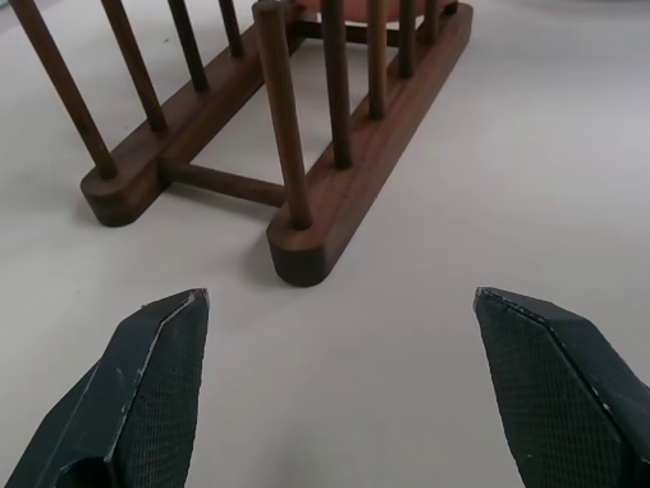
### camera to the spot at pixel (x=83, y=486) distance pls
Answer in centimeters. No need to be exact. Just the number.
6

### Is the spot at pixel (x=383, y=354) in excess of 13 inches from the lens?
nope

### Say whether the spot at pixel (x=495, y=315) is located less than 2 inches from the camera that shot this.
nope

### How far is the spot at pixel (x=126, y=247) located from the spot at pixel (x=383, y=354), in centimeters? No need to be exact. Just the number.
12

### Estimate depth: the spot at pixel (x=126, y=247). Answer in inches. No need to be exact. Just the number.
8

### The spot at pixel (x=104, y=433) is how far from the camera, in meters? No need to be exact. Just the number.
0.06

